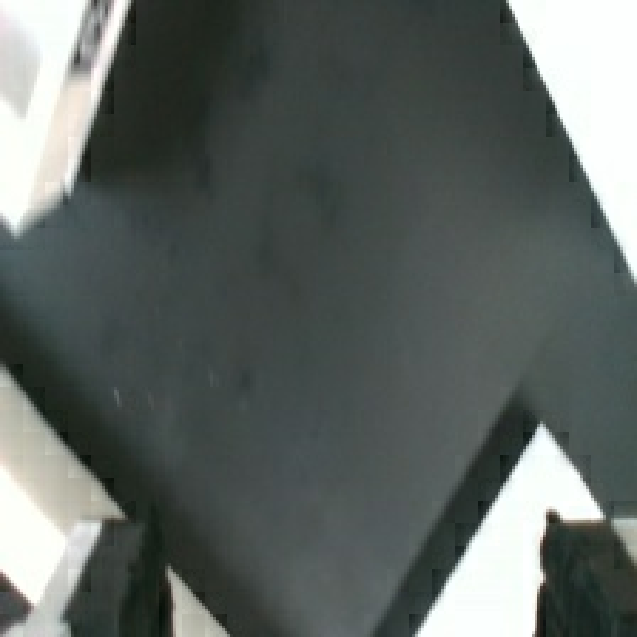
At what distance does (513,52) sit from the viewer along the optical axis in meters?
0.195

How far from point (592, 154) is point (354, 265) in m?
0.113

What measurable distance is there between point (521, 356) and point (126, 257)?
185 millimetres

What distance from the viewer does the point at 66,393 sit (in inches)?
7.89

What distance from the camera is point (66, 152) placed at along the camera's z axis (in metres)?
0.167

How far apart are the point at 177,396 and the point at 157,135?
66mm

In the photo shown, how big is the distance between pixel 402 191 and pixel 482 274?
0.045 metres

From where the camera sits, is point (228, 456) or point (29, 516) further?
point (228, 456)

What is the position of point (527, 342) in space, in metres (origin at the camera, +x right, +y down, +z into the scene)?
(0.100, 0.008, 0.220)

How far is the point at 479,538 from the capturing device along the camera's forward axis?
23.4 cm

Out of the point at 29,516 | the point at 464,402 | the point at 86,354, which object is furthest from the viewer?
the point at 464,402

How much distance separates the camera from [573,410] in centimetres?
22.9

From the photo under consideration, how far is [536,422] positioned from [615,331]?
0.151 feet

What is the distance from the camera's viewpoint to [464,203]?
20.5cm

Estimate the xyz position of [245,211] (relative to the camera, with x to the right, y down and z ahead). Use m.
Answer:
(-0.033, -0.025, 0.195)

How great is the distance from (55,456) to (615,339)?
10.45 inches

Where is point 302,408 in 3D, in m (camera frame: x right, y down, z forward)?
(-0.010, 0.025, 0.214)

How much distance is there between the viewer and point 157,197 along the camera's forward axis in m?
0.190

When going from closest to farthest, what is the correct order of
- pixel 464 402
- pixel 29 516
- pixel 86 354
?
pixel 29 516 → pixel 86 354 → pixel 464 402

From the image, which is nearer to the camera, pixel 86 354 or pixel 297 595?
pixel 86 354

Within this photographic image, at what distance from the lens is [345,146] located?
0.194 metres

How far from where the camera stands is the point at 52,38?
5.43 inches

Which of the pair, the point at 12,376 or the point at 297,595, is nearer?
the point at 12,376
